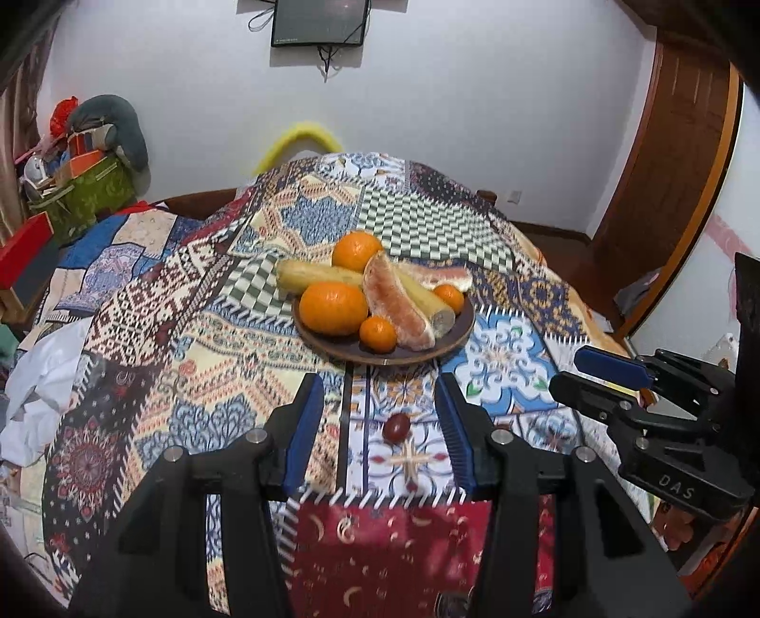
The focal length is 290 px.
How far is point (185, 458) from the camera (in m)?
0.061
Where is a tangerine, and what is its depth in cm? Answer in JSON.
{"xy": [331, 307], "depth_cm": 24.5}
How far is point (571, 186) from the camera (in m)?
1.581
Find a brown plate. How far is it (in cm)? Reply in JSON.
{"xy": [346, 348], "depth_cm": 25.4}
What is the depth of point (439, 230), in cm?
47.7
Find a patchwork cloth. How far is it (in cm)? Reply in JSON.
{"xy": [194, 352], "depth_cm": 21.9}
